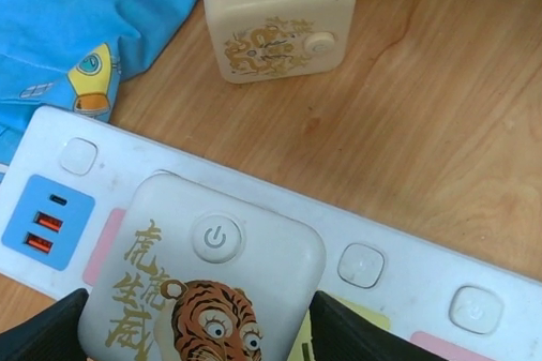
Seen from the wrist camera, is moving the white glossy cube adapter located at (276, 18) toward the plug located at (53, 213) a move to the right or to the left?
Left.

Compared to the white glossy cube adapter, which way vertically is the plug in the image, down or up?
Down.

